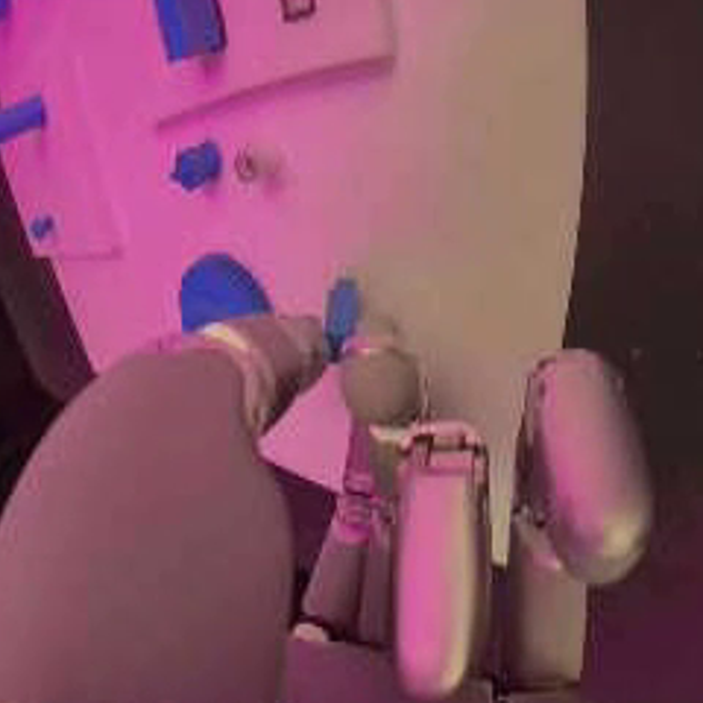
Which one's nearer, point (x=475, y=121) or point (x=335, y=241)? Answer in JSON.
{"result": "point (x=475, y=121)"}
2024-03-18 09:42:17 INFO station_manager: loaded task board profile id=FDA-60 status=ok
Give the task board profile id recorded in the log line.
FDA-60
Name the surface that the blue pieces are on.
They are on a pale board with a curved edge, lit partly in pink.
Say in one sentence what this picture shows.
A robotic hand has its fingertips at a small blue piece above a pale board fitted with other blue pieces.
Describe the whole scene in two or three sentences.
A robotic hand with smooth, jointed fingers reaches over a pale board, with a small blue piece at its fingertips. Several other blue pieces of different shapes are on the board, along with a small round metallic part. Pink light tints much of the scene, and the area around the board is dark.
